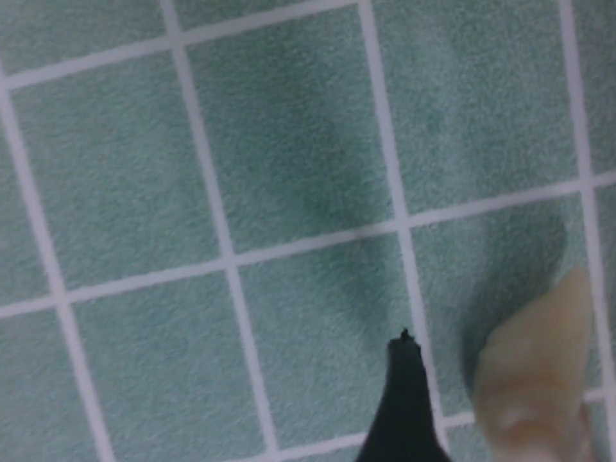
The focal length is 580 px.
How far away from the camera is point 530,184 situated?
5.03 inches

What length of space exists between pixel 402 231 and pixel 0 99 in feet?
0.30

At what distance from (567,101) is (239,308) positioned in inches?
3.35

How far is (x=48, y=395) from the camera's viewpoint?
138mm

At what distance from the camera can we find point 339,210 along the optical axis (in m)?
0.13

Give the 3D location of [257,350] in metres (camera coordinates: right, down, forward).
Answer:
(-0.012, 0.028, 0.135)

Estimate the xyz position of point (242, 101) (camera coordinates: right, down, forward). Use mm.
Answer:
(-14, -28, 127)

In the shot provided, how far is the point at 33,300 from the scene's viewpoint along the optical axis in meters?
0.14

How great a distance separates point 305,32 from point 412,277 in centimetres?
5.8

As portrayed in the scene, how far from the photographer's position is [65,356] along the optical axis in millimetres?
137

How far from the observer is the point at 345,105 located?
12.6 cm

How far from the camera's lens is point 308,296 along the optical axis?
0.13m

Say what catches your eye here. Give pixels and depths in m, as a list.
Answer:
- loose cream dumpling (534, 392): 0.118 m

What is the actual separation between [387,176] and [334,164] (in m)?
0.01

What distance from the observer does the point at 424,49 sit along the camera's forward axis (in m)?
0.12
